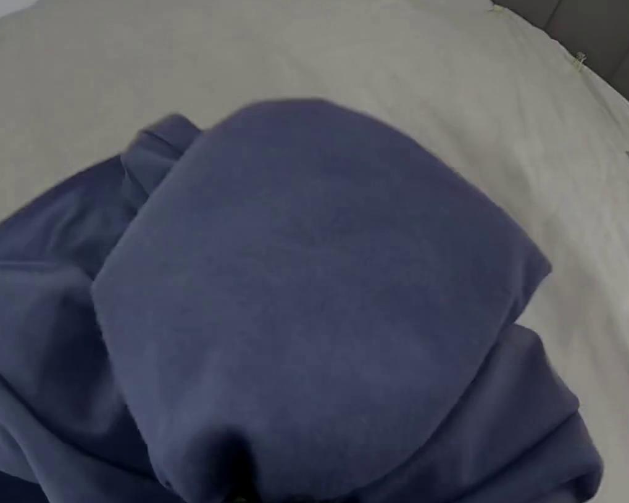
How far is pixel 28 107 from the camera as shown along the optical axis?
8.29 inches

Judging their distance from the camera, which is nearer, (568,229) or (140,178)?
(140,178)

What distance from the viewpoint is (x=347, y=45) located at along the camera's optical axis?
0.320 m

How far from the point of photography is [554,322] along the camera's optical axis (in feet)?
0.617

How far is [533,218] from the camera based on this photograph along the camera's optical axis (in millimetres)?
237

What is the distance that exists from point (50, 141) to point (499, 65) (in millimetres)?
493

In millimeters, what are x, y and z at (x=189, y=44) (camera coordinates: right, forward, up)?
(-106, 282, 199)

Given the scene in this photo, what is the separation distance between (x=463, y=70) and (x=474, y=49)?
0.102m

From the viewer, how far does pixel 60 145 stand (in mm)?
187

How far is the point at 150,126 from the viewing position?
0.662ft

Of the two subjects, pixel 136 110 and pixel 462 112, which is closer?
pixel 136 110

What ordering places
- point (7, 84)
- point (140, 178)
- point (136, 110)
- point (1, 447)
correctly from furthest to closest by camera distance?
1. point (7, 84)
2. point (136, 110)
3. point (140, 178)
4. point (1, 447)

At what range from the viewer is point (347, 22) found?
1.193 ft

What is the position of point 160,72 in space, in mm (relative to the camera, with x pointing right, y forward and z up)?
(-117, 247, 152)

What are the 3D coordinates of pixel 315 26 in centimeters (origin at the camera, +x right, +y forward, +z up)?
(0.8, 34.0, 24.8)

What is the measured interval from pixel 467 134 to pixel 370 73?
98 mm

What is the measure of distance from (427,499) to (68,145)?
0.272 metres

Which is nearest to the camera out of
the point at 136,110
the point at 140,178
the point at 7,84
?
the point at 140,178

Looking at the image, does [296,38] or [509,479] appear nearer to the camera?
[509,479]

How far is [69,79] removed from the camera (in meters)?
0.236

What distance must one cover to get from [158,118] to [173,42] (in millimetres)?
135

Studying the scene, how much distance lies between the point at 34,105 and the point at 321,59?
0.245 metres

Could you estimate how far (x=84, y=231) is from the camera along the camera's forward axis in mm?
157
